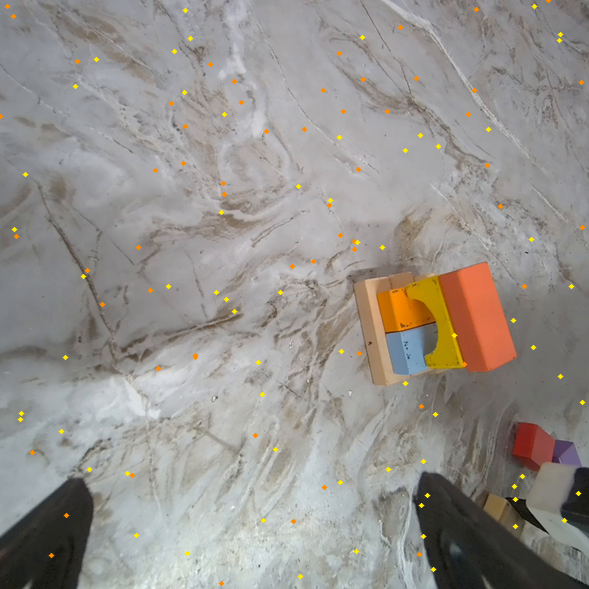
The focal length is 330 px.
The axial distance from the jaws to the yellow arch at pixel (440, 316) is 13.0 centimeters.
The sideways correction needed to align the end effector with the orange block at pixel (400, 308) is 10.5 centimeters to the right.
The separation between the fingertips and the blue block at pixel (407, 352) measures 17.8 centimeters.
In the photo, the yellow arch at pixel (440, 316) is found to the right of the gripper.
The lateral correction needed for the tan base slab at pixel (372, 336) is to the right.
